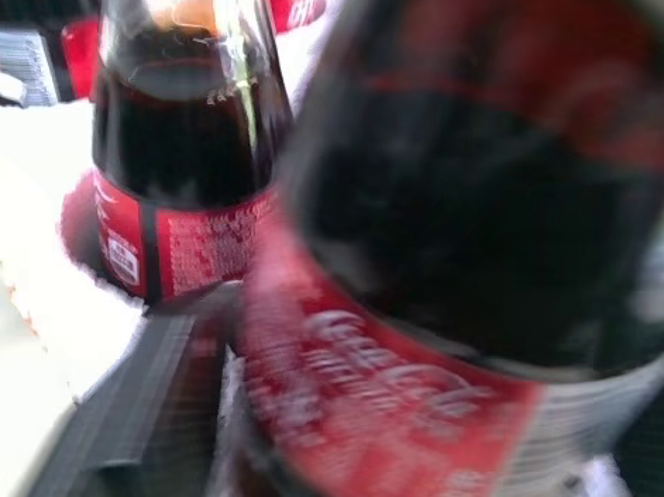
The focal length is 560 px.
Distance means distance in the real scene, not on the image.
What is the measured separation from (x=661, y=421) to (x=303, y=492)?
45mm

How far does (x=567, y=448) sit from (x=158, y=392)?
0.047 m

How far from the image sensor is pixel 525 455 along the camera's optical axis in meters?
0.059

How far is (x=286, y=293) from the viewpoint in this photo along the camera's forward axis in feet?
0.203

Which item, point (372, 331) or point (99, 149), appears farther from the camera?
point (99, 149)

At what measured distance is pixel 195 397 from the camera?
0.222 ft

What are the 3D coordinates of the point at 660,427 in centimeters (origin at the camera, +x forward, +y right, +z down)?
(6.8, 4.1, 2.2)

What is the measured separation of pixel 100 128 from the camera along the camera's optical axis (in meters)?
0.121

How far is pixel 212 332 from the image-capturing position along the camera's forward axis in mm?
73

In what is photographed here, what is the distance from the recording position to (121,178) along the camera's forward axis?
0.123 m

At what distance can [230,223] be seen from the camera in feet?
0.415

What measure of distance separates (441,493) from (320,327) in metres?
0.023

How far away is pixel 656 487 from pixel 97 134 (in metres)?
0.121

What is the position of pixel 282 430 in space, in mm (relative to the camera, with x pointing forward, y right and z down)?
(67, -6, 22)

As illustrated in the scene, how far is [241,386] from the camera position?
0.073 metres

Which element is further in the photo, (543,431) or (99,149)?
(99,149)

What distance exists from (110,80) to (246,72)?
1.10 inches

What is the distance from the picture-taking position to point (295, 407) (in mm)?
64

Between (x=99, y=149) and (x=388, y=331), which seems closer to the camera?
(x=388, y=331)

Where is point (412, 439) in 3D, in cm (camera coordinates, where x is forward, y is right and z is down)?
(5.8, 0.9, 2.0)

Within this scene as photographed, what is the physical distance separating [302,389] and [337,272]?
1.6 centimetres
